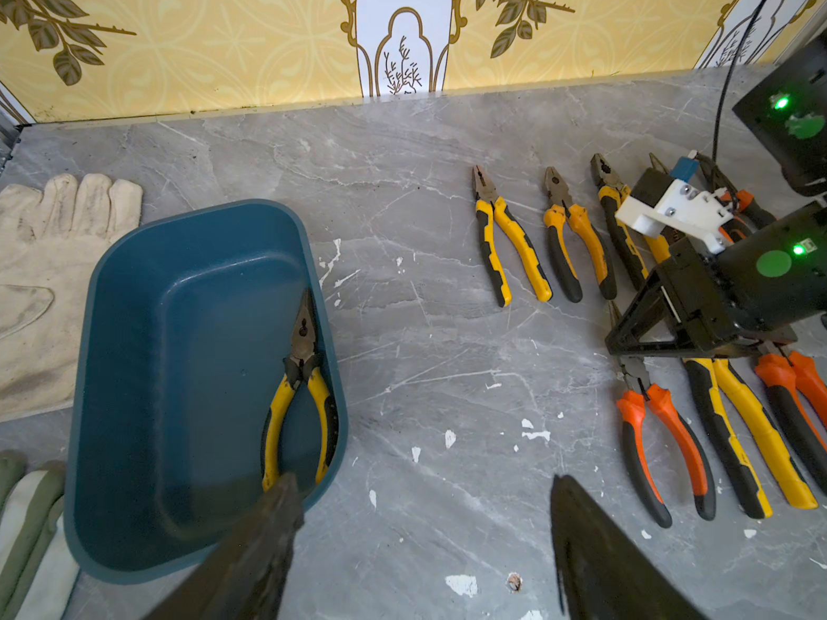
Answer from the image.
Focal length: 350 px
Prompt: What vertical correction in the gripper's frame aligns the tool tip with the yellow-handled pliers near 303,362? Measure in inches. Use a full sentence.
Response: The TCP, moving up or down in the tool frame to center on the yellow-handled pliers near 303,362, needs to go 3.5 in down.

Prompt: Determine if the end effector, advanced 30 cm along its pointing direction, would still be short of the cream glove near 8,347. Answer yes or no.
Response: No.

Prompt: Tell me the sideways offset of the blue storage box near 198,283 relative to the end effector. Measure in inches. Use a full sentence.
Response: I need to move sideways to line up with the blue storage box near 198,283, and the move is 8.3 in to the left.

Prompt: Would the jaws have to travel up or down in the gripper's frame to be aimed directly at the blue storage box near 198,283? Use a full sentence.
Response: In the gripper's own frame, pointing straight at the blue storage box near 198,283 requires the gripper to move down.

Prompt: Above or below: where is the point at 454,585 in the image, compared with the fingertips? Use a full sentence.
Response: In the image, the point at 454,585 is below the fingertips.

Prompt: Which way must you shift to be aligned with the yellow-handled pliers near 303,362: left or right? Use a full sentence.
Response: For alignment with the yellow-handled pliers near 303,362, the direction of travel is left.

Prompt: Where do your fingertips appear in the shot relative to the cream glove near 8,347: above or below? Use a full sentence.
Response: In the shot, the fingertips are below the cream glove near 8,347.

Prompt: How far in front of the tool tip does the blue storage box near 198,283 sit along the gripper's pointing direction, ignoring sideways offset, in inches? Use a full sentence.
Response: To be level with the blue storage box near 198,283, the gripper must still advance 9.5 in.

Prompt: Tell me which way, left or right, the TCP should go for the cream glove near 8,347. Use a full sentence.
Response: Relative to my fingers, the cream glove near 8,347 is on my left.

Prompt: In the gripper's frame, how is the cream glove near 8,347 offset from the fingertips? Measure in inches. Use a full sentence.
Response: The hand-frame displacement from the fingertips to the cream glove near 8,347 is 14.1 in to the left, 3.5 in down and 7.5 in forward.

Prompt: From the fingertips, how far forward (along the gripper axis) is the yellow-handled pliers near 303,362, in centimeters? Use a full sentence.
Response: Counting only the direction the gripper points, the yellow-handled pliers near 303,362 is ahead of the jaw tips by 17.3 cm.

